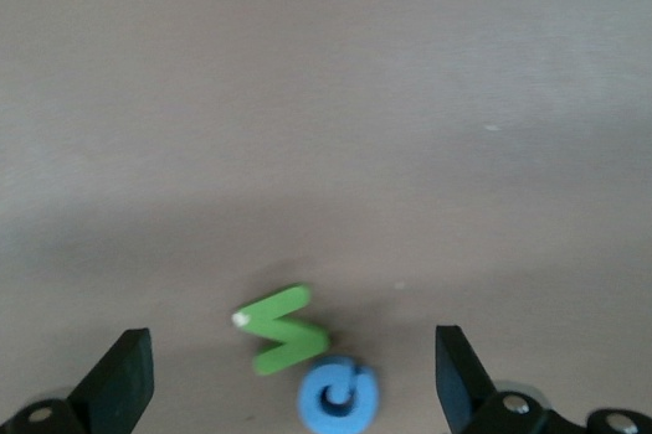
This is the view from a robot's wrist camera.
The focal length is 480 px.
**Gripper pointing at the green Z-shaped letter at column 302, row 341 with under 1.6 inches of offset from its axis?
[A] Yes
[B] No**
[A] Yes

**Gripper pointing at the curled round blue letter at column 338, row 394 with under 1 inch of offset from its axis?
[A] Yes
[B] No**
[B] No

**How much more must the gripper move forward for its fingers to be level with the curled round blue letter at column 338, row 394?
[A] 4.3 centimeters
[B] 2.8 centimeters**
[B] 2.8 centimeters

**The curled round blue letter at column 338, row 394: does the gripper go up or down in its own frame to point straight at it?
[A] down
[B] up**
[A] down

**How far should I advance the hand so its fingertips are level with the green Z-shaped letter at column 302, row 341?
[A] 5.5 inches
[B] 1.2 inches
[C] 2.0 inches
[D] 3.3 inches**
[B] 1.2 inches

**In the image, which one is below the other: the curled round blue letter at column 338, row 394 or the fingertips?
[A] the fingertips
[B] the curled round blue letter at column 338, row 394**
[B] the curled round blue letter at column 338, row 394

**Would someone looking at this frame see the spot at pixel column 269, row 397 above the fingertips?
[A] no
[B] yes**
[A] no

